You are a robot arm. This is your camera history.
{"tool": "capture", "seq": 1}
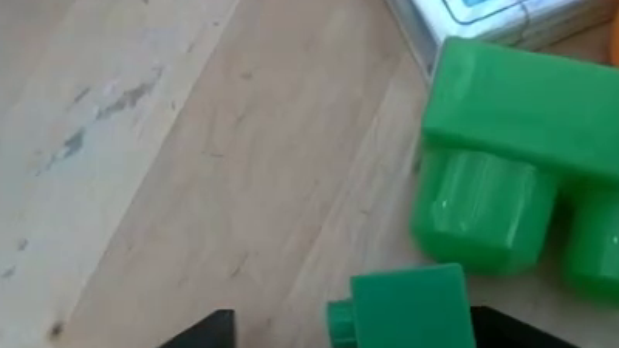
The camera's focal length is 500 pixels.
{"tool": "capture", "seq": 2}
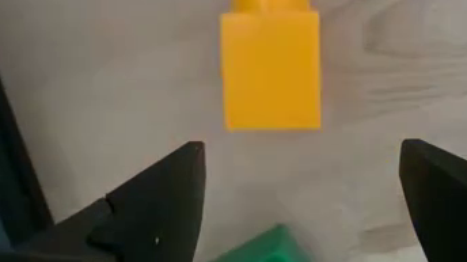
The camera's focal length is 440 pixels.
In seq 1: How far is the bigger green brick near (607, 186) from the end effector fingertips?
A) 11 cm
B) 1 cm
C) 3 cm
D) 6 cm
D) 6 cm
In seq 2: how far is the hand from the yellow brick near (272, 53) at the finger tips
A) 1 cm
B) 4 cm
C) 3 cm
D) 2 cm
B) 4 cm
